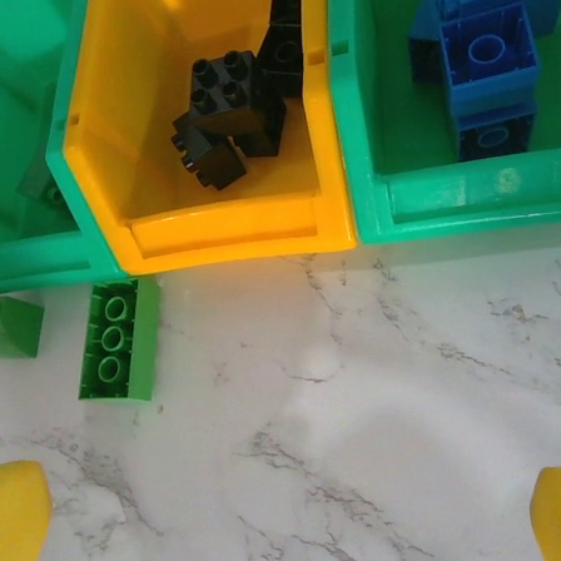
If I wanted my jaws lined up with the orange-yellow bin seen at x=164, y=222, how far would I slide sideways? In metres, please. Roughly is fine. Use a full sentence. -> The sideways correction needed to align the end effector with the orange-yellow bin is 0.06 meters to the left.
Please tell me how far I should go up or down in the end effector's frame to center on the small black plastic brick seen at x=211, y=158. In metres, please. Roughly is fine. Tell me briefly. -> Shift 0.03 meters up.
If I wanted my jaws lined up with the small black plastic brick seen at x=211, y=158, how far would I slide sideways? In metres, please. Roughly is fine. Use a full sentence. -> The sideways correction needed to align the end effector with the small black plastic brick seen at x=211, y=158 is 0.04 meters to the left.
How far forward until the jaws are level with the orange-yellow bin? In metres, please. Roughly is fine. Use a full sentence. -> For the fingertips to be even with the orange-yellow bin, the arm must advance 0.15 meters.
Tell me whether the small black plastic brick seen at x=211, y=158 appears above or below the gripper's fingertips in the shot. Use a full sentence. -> In the shot, the small black plastic brick seen at x=211, y=158 is above the gripper's fingertips.
